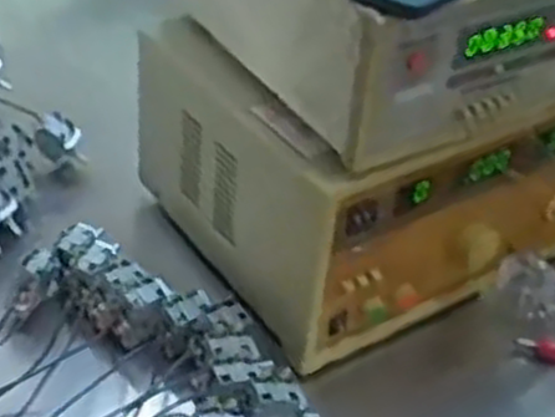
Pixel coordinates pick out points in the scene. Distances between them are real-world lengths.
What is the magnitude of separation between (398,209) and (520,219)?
0.588 feet

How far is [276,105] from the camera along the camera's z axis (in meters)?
0.645

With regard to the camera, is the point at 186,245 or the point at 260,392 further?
the point at 186,245

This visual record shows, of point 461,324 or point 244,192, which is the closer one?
point 244,192

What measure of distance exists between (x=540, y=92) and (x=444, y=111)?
3.45 inches

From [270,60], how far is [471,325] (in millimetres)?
279

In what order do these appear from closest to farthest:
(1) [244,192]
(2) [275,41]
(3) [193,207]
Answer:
(2) [275,41], (1) [244,192], (3) [193,207]

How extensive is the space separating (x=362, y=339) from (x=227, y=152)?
171mm

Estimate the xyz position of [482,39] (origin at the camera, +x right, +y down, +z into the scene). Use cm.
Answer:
(12.6, -10.6, 59.5)

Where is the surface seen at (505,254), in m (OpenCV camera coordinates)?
(0.178, 0.035, 0.771)

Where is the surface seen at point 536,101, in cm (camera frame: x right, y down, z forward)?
(17.7, -7.4, 66.7)

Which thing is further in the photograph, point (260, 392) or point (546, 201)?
point (546, 201)

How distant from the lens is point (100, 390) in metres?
0.680

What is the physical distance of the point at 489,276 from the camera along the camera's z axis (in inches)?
30.55

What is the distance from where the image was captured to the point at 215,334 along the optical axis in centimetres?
66.7

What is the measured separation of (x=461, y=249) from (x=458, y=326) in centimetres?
8.1

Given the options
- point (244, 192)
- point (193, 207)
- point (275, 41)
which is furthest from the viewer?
point (193, 207)

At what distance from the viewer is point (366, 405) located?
77.7cm

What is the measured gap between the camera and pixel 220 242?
76.1 cm

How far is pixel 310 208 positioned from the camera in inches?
24.27

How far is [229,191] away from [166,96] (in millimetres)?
95

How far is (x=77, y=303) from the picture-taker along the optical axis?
2.358 ft

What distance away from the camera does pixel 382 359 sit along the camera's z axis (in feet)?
2.555
